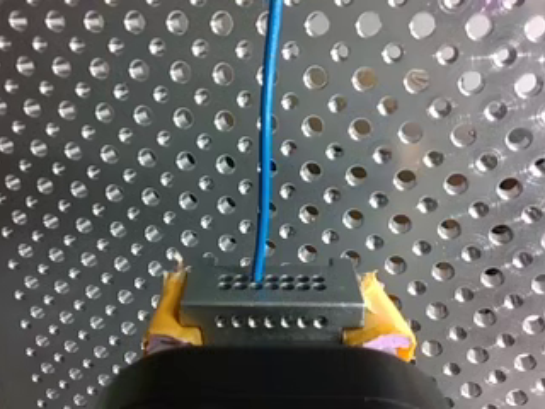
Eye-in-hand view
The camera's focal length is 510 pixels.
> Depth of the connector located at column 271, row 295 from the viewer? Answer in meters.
0.11
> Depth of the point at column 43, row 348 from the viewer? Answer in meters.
0.31
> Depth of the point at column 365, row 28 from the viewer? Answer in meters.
0.20
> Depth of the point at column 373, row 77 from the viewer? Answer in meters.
0.21
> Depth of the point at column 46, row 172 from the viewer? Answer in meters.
0.26
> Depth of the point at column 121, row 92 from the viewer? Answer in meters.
0.24
